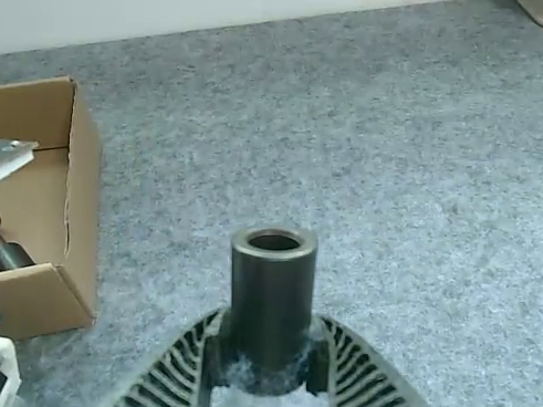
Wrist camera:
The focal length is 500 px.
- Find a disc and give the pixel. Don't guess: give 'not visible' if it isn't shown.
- not visible
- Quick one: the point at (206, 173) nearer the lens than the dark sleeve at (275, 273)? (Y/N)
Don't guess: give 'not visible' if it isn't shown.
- N
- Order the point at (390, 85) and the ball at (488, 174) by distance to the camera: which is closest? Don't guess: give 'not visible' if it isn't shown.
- not visible
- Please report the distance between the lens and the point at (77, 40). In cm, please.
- About 45.1 cm
